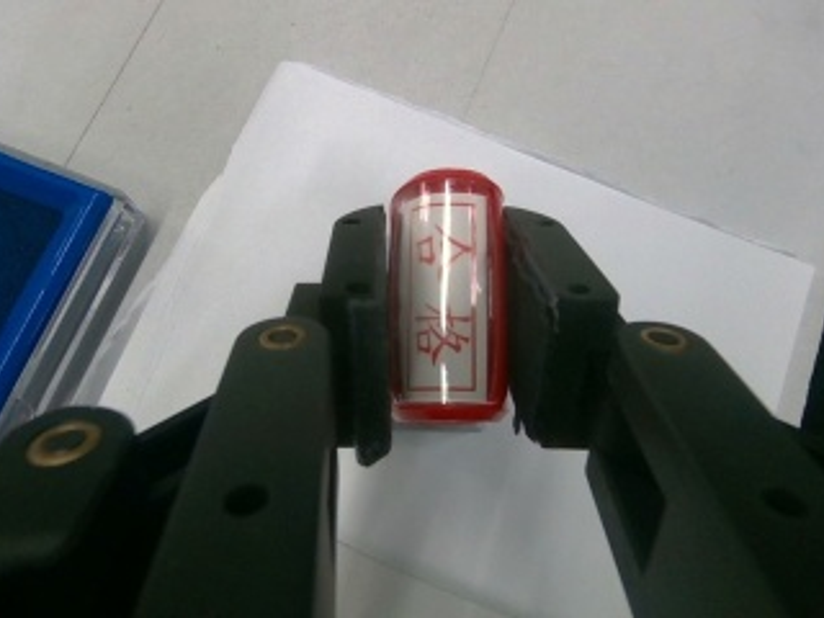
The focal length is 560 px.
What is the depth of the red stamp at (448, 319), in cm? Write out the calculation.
Physical size ≈ 4.7 cm
Endpoints: (445, 168), (450, 420)
Size in the image = √((450 − 445)² + (420 − 168)²) = 252 px
Distance from the camera = focal length × physical size ÷ size in the image = 560 × 4.7 ÷ 252 = 10.4 cm
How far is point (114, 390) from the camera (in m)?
0.132
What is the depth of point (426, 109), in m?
0.153
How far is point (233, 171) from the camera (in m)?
0.145
